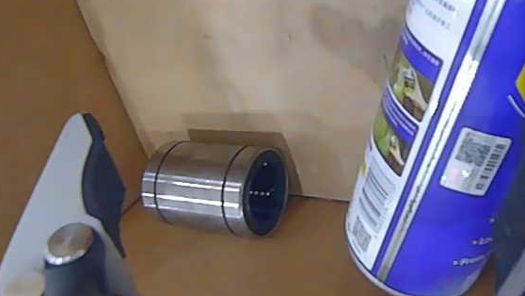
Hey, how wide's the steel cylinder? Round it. 0.05 meters
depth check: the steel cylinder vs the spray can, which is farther the steel cylinder
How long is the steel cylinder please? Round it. 0.09 meters
